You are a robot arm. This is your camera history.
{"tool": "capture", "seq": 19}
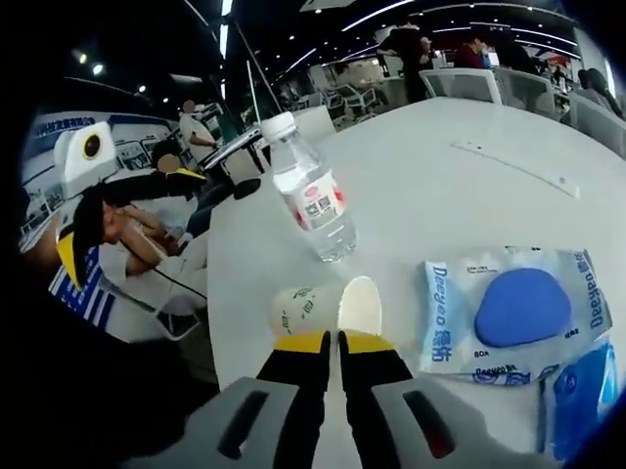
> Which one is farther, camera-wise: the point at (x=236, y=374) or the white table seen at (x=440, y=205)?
The white table seen at (x=440, y=205).
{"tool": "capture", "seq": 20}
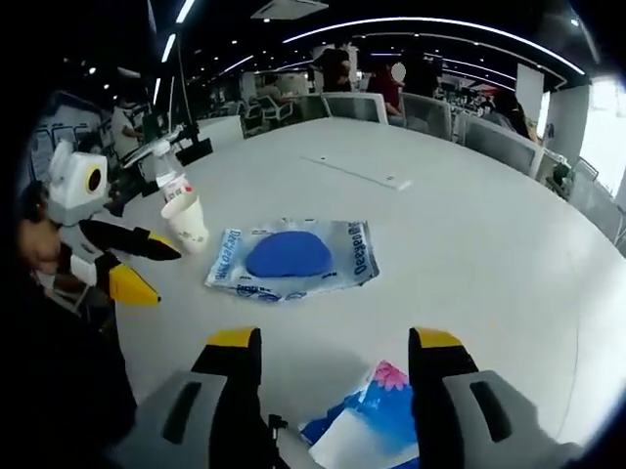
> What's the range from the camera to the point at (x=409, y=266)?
0.27 m.
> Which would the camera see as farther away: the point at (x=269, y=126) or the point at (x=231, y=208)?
The point at (x=269, y=126).
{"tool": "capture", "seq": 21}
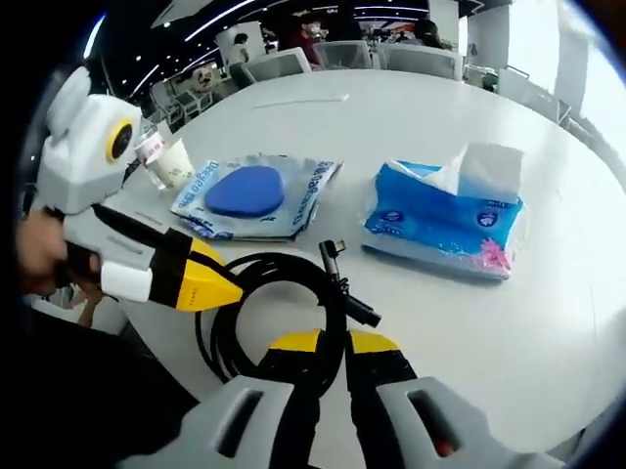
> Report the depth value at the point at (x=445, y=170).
0.12 m.
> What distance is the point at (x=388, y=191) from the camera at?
0.16 m.
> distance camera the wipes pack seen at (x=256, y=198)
0.22 m.
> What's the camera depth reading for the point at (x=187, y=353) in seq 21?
0.14 m.
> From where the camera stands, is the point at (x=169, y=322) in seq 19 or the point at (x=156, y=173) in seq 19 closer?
The point at (x=156, y=173) in seq 19.
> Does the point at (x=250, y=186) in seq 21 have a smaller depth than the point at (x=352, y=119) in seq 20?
Yes.
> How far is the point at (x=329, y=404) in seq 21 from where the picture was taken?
0.11 m.
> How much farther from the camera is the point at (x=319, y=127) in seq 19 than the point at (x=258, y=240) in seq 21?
1.96 m.
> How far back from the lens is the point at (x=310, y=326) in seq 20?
0.21 m.
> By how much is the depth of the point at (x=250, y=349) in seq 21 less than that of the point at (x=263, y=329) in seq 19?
0.09 m.
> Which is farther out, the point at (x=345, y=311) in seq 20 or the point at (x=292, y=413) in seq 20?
The point at (x=345, y=311) in seq 20.
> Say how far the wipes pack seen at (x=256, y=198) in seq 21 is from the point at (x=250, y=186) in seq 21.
0.03 m.
